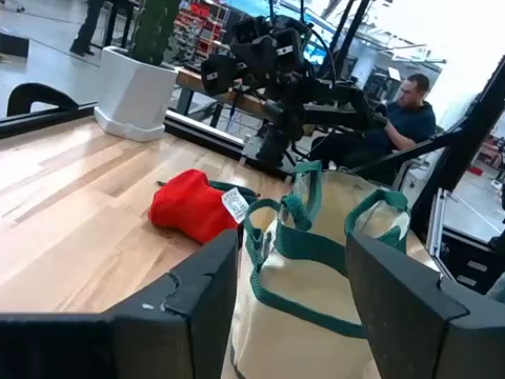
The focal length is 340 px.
1. Are both of these false from the camera's view: 'the small white tag near x=235, y=203 is right of the gripper' and 'the gripper is left of the small white tag near x=235, y=203'?
yes
2. Which direction, left or right, do you sweep the small white tag near x=235, y=203 to get it closer to the gripper, as the camera sees it?
right
